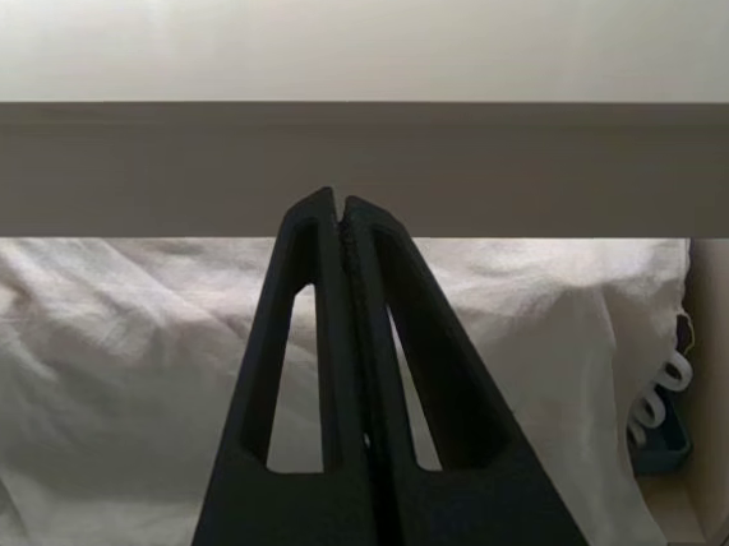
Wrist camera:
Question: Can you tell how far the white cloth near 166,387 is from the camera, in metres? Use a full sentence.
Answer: The camera depth at the white cloth near 166,387 is 0.766 metres.

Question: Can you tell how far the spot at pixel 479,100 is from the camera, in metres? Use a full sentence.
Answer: The camera depth at the spot at pixel 479,100 is 0.445 metres.

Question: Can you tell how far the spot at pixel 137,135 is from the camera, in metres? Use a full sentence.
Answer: The camera depth at the spot at pixel 137,135 is 0.441 metres.

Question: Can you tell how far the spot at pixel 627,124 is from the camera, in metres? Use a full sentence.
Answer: The camera depth at the spot at pixel 627,124 is 0.461 metres.

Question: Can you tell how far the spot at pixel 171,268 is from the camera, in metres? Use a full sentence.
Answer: The camera depth at the spot at pixel 171,268 is 0.776 metres.

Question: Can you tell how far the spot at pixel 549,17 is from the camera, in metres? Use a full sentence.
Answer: The camera depth at the spot at pixel 549,17 is 0.516 metres.

